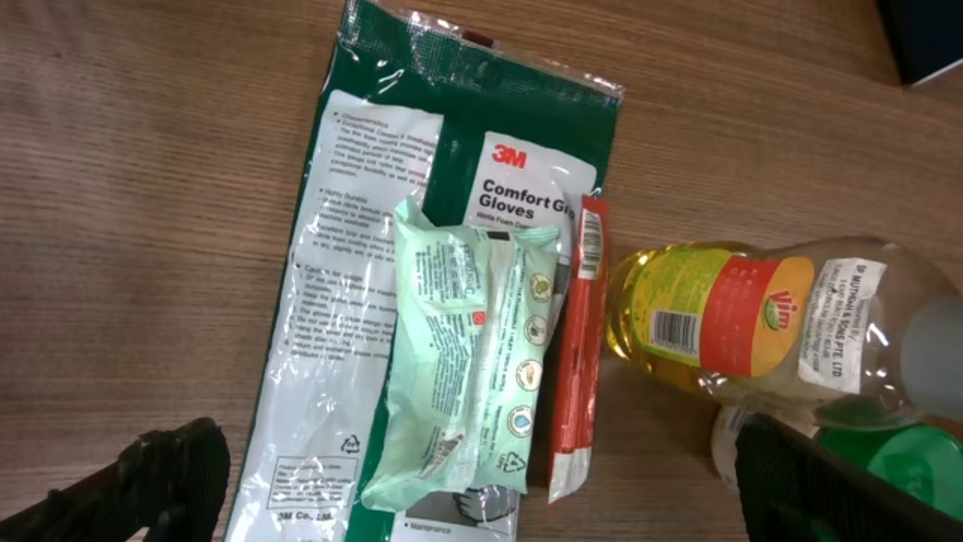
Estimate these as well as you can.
Q1. Does the red sachet lie to the left of the claw here? Return a boolean.
A1. False

Q2. Could the fingertips reach the pale green wipes pack by traveling at most 6 inches in a straight line? Return a boolean.
A2. True

